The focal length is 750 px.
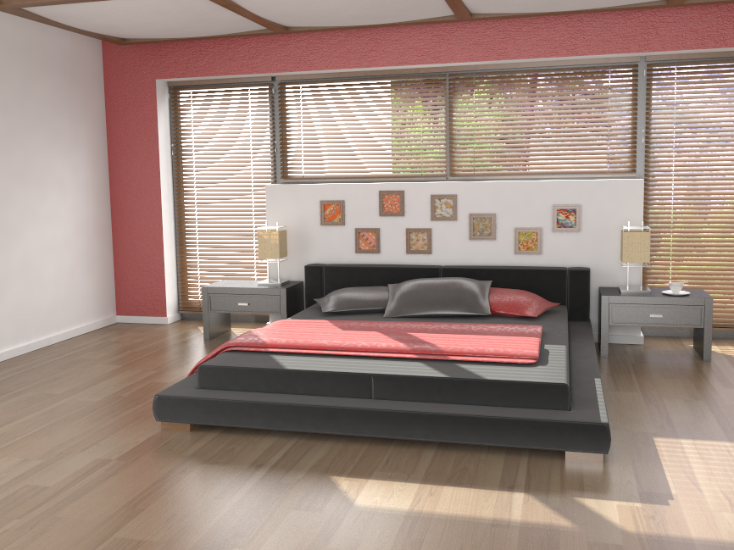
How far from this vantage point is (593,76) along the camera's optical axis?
18.4ft

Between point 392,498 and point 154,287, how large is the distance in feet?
13.7

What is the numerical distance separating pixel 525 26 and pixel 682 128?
1371 mm

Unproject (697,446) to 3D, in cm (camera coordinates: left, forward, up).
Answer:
(-152, 347, -78)

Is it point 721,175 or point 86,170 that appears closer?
point 721,175

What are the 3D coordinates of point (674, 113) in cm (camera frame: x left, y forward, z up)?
(-226, 549, 118)

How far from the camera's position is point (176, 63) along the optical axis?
20.5ft

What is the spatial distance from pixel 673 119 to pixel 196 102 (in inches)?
153

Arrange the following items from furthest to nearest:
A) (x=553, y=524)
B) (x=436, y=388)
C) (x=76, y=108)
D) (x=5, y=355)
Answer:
(x=76, y=108), (x=5, y=355), (x=436, y=388), (x=553, y=524)

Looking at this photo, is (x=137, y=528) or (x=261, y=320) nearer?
(x=137, y=528)

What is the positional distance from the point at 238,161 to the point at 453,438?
3.77 m

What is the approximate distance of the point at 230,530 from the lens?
8.92ft

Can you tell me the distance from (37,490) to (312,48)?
4.01 metres

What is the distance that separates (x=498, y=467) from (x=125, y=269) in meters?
4.41

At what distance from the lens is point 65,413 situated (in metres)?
4.11

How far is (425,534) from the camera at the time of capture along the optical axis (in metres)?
2.67

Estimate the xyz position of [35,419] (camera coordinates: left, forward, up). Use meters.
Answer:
(1.77, 4.03, -0.77)

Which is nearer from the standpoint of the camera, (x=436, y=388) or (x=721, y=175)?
(x=436, y=388)

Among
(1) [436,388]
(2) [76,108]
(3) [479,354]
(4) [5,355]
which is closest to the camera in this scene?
(1) [436,388]

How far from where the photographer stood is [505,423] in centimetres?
334

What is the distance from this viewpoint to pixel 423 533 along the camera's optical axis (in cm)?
268

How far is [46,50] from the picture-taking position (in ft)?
18.7

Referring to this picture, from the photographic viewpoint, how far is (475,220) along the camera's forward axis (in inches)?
224
